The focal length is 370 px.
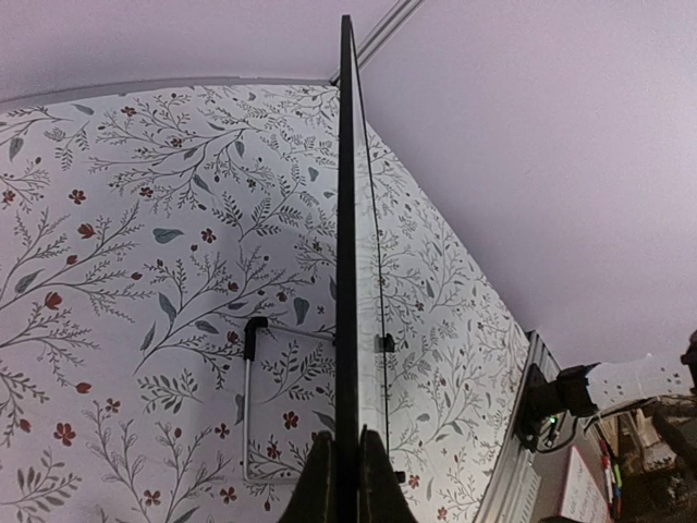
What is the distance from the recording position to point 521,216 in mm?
696

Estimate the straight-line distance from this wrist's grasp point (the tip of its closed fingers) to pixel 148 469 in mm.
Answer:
220

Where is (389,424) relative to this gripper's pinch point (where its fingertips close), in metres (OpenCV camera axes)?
(0.049, 0.135, 0.291)

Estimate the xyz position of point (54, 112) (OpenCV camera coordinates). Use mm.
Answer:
(-318, -158, 300)

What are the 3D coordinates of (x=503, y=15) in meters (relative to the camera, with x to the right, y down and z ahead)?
(0.305, -0.463, 0.567)

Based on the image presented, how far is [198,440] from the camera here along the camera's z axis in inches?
10.08

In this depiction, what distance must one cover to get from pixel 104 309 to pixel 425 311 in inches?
16.48

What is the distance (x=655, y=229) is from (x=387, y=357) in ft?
1.91

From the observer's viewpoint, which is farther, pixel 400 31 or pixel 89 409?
pixel 400 31

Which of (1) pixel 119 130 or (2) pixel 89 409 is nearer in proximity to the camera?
(2) pixel 89 409

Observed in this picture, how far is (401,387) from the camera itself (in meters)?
0.43

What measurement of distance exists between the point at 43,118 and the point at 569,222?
0.85 metres

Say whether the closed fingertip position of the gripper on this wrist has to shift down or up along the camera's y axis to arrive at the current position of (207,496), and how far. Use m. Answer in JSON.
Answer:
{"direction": "down", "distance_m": 0.135}

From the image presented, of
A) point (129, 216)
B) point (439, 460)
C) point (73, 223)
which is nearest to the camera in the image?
point (73, 223)

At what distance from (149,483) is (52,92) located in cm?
43.0

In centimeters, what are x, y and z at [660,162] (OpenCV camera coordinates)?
(58.0, -17.3, 49.8)

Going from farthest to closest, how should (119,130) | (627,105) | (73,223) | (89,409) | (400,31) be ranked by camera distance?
(400,31) → (627,105) → (119,130) → (73,223) → (89,409)

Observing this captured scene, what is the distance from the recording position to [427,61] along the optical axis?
688mm

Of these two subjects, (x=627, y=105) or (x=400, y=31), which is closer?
(x=627, y=105)

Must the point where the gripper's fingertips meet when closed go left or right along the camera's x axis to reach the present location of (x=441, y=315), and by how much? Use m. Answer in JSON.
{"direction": "right", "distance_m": 0.148}

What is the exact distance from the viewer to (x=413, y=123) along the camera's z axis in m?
0.76

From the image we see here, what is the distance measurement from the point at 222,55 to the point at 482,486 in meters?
0.73

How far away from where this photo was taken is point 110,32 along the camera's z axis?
1.041 ft

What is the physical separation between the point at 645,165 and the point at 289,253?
648mm

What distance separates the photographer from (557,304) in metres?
0.71

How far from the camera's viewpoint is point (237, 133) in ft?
1.56

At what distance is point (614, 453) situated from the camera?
2.531 feet
